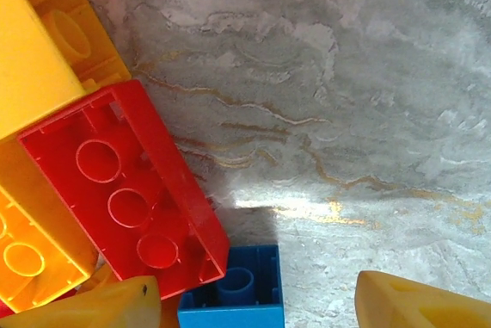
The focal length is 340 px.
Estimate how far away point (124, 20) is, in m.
0.10
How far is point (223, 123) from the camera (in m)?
0.11
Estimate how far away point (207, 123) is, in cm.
11.1
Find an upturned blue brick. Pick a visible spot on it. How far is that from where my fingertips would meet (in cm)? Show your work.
Where the fingertips would meet: at (258, 290), depth ≈ 9.3 cm
Upturned blue brick: at (232, 325), depth ≈ 9.9 cm
Ahead = object depth − fingertip depth = 9.9 − 9.3 = 0.6 cm
Right of the fingertips ≈ -0.8 cm
Down from the fingertips ≈ 1.3 cm
Straight-line distance = √(ahead² + right² + down²) = √(0.6² + (-0.8)² + 1.3²) = 1.6 cm
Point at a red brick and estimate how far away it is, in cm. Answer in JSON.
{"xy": [121, 185], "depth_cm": 9.5}
